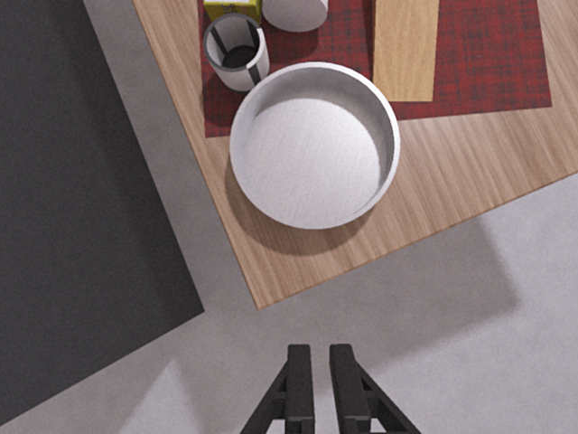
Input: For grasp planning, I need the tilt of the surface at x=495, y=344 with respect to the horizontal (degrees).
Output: 0 degrees
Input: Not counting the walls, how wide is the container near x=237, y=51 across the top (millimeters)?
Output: 37 mm
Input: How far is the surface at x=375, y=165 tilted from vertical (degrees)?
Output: 90 degrees
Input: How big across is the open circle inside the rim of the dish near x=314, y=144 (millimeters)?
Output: 111 mm
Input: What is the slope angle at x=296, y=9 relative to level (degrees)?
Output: 90 degrees
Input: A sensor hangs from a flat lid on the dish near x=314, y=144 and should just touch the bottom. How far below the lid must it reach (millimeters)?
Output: 23 mm
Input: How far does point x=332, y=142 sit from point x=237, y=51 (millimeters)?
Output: 105 mm
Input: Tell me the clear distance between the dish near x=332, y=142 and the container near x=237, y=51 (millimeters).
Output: 7 mm
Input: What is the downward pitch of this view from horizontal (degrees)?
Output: 83 degrees
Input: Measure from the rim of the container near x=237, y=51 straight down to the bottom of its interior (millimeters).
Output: 38 mm
